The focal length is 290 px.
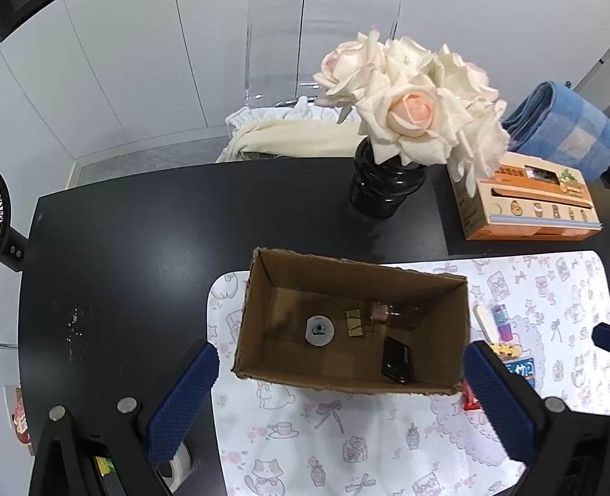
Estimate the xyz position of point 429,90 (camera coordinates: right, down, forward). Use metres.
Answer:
(0.096, -0.128, 0.195)

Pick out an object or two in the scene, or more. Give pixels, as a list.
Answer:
- box [258, 323]

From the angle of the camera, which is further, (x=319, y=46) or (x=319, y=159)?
(x=319, y=46)

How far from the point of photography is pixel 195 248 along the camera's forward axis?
38.6cm

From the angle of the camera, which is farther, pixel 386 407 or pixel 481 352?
pixel 386 407

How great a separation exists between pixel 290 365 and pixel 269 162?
29.3 cm

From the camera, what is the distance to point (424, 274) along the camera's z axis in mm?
241

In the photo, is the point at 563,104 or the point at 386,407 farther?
the point at 563,104

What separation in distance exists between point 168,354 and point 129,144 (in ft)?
4.446

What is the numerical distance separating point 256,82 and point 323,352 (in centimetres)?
109.4

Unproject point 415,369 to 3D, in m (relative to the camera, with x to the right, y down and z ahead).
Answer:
(0.129, 0.146, 0.309)

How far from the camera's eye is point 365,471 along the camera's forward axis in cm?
28.7

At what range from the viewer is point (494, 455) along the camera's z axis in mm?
285

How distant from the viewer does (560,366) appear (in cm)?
32.8

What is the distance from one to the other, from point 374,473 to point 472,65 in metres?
0.497

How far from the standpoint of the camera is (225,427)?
30.5cm

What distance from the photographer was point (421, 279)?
0.253m

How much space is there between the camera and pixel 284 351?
33.6 cm
